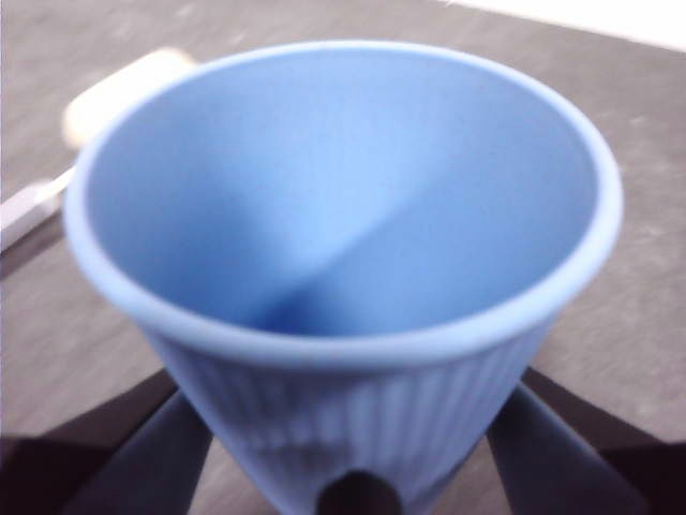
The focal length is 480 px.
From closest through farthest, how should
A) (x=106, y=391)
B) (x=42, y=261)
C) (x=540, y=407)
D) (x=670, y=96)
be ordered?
1. (x=540, y=407)
2. (x=106, y=391)
3. (x=42, y=261)
4. (x=670, y=96)

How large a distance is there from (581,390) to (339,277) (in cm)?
13.5

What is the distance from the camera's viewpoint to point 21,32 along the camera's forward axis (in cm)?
39.5

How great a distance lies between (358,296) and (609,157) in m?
0.076

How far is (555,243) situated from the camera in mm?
81

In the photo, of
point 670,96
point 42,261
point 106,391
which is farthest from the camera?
point 670,96

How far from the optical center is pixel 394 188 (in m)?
0.116

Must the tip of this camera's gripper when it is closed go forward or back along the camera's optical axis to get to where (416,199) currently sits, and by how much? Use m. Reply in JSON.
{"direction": "back", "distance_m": 0.019}

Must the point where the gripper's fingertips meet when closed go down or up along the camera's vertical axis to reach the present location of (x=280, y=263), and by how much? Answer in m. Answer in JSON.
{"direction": "up", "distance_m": 0.024}

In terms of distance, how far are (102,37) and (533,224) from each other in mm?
432

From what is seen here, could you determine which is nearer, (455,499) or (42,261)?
(455,499)

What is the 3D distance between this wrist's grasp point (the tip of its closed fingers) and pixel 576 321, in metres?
0.146

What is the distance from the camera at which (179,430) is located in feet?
0.282

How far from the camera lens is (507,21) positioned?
20.38 inches

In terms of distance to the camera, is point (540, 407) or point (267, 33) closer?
point (540, 407)

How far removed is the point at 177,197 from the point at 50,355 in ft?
0.465

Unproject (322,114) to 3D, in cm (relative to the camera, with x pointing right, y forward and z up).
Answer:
(-0.7, 10.8, 3.2)

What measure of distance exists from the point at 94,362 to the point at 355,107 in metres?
0.155

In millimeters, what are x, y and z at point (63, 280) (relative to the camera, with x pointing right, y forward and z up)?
(-131, 222, -11)

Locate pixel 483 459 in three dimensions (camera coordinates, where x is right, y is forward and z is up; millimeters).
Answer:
(15, 57, -24)

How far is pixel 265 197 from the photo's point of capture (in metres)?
0.113

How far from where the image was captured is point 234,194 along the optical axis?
107mm

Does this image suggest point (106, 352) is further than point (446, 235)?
Yes

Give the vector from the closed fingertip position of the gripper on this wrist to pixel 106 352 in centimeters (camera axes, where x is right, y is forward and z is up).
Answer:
(-10.0, 6.4, -1.3)

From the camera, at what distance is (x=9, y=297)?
0.696 ft

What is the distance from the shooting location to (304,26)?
0.463 metres

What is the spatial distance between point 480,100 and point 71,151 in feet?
0.899
